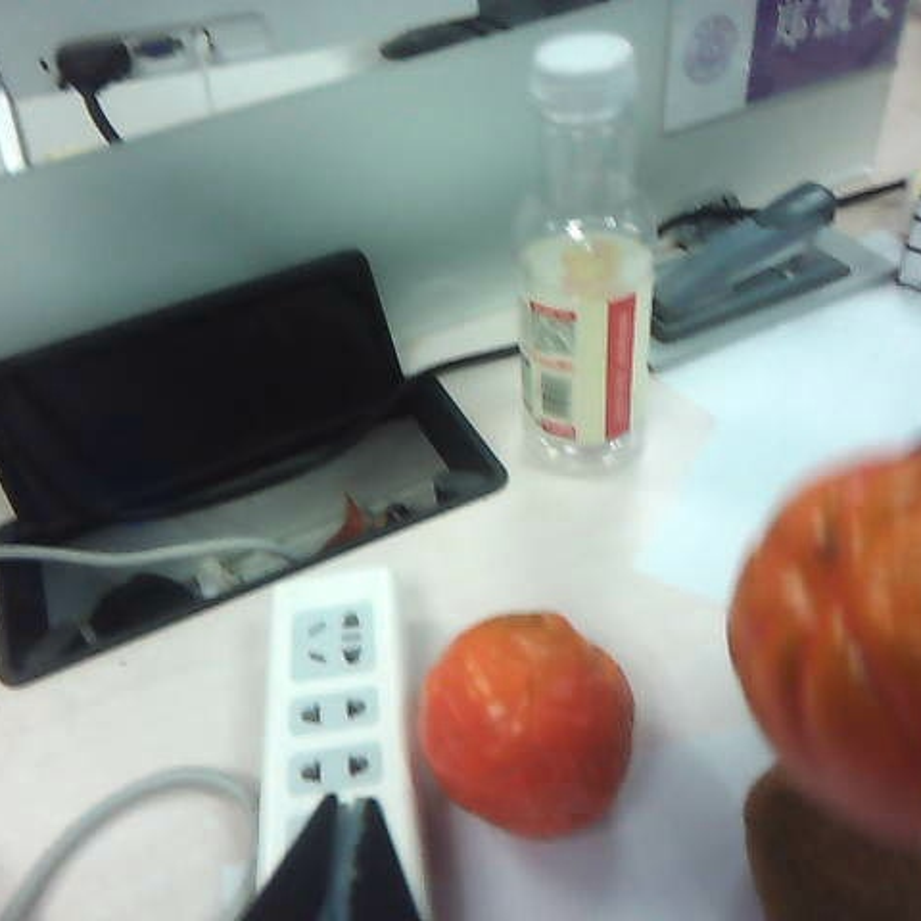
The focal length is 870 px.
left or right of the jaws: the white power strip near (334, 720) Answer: Left, that's it.
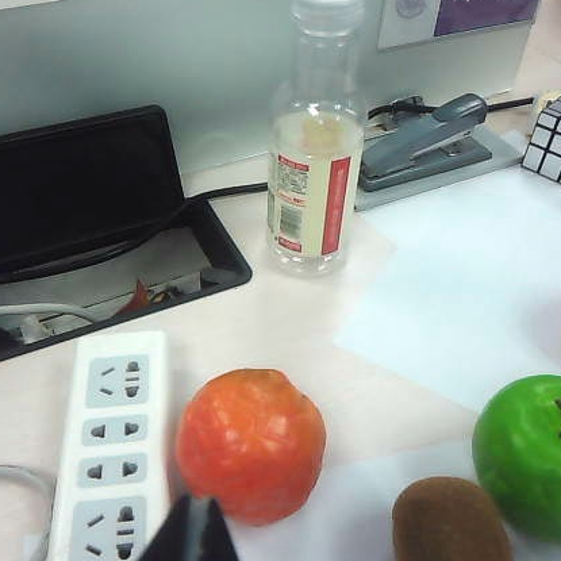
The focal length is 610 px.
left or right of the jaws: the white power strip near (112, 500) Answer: Left, that's it.
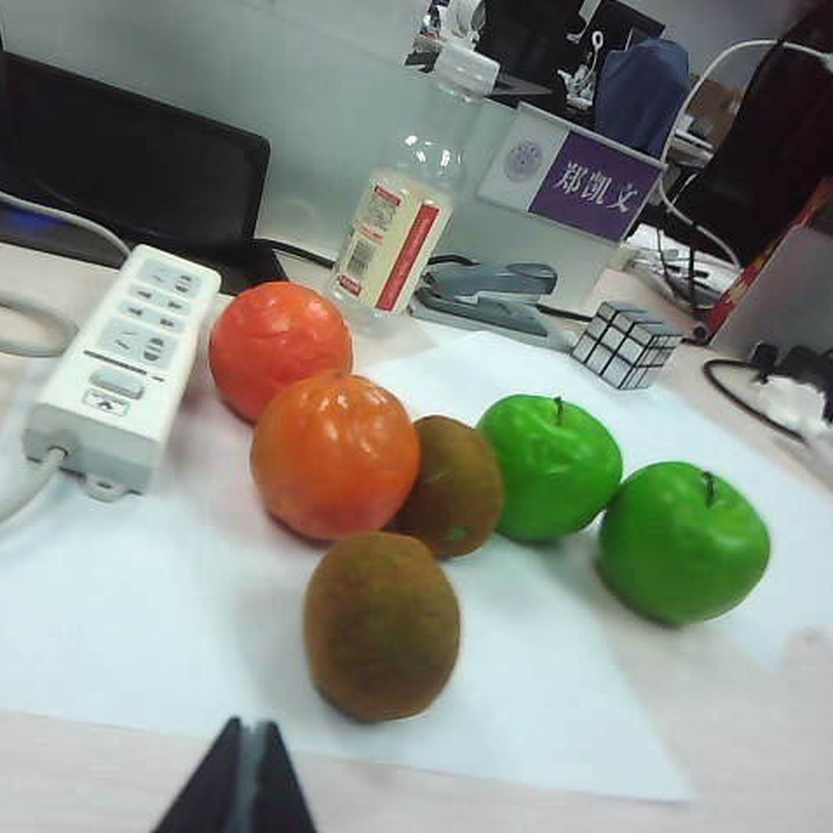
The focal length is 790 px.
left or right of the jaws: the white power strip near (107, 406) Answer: Left, that's it.
